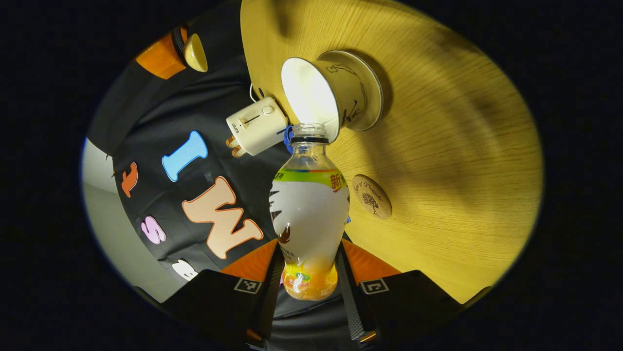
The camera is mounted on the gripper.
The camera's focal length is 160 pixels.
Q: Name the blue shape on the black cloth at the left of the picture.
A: A letter I
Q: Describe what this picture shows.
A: A wide-angle view shows a gripper with a plastic bottle between its jaws, in front of a wood-grain surface with a few items on it and a black cloth with colourful letters.
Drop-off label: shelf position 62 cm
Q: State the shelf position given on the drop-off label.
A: 62 cm
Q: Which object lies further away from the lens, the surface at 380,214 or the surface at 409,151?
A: The surface at 380,214
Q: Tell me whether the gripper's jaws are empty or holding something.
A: The gripper's jaws are holding something between them.
